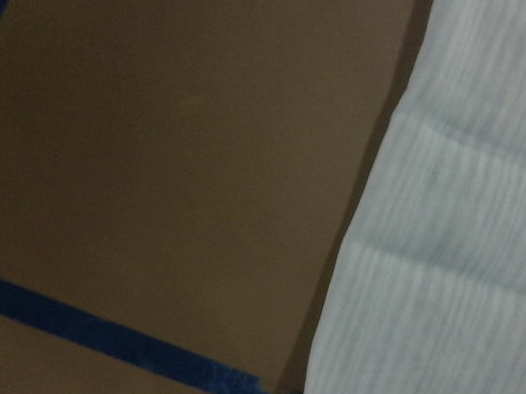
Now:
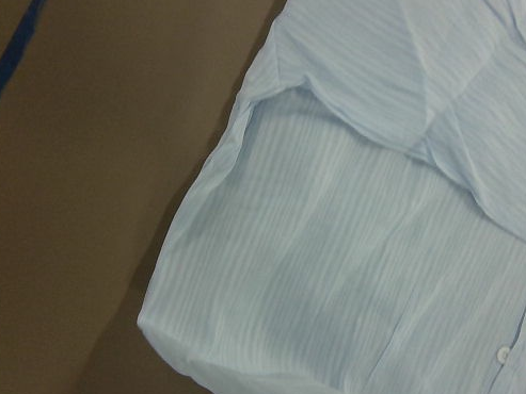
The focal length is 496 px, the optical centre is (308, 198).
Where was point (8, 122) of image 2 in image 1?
out of view
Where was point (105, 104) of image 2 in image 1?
out of view
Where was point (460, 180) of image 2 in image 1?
out of view
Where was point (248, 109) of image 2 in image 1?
out of view
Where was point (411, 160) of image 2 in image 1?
out of view
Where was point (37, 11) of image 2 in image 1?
out of view
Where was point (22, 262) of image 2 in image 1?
out of view
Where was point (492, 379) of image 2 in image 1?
out of view
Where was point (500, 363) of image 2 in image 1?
out of view
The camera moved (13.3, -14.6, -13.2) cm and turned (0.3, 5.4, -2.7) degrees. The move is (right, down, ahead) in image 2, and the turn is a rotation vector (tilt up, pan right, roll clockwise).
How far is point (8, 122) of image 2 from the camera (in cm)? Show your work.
In image 1: out of view, so can't triangulate
Depth by eye ~ 28.2 cm
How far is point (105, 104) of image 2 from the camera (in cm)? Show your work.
In image 1: out of view, so can't triangulate
Depth by eye ~ 29.4 cm
